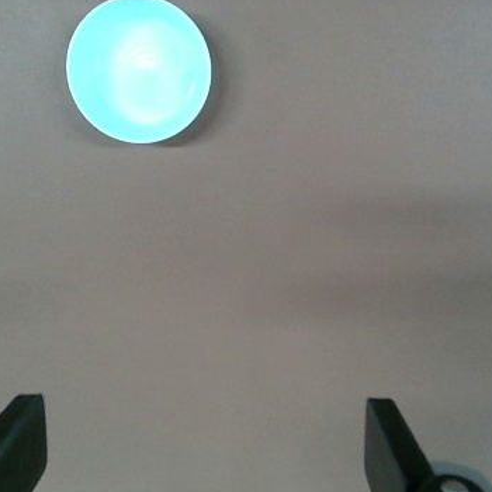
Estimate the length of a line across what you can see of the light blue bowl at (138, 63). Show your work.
True size ≈ 12.0 cm
Opposite edges: (66, 68), (210, 68)
Size in pixels = 210 − 66 = 144 px
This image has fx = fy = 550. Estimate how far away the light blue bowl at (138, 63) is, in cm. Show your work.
Depth = focal length × true size ÷ size in pixels = 550 × 12.0 ÷ 144 = 45.8 cm
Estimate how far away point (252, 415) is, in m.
0.559
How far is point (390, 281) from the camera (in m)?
0.533
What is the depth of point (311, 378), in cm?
55.2
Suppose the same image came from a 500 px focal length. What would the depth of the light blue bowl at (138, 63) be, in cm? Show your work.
Depth = focal length × true size ÷ size in pixels = 500 × 12.0 ÷ 144 = 41.7 cm
